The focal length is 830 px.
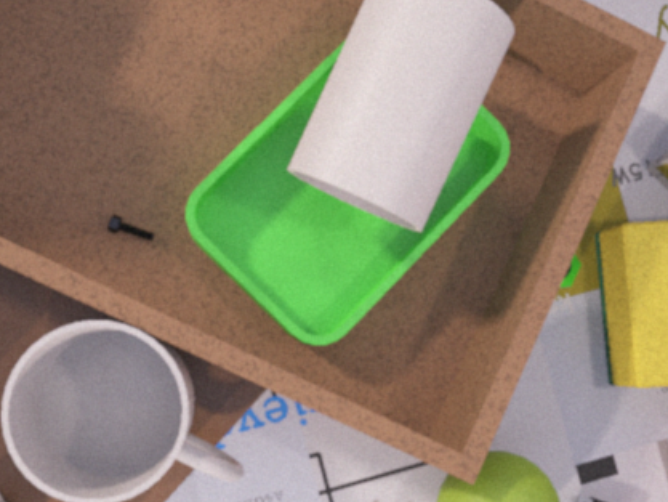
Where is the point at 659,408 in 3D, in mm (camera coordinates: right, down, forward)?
(202, 98, 521)

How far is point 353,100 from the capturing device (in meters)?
0.409

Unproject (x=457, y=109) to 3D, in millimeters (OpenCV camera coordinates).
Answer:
(60, -68, 414)

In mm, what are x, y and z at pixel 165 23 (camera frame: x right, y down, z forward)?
(-101, -136, 506)

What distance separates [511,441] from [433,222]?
5.59 inches

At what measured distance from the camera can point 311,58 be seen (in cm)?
51.5

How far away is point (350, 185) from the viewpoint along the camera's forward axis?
40.2 centimetres

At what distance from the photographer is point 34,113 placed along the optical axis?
490 millimetres

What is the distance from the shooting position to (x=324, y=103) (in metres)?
0.423

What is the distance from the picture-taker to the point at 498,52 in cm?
42.4

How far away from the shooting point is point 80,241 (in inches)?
19.07

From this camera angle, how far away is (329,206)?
0.503 metres

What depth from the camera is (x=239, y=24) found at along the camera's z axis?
0.512 m
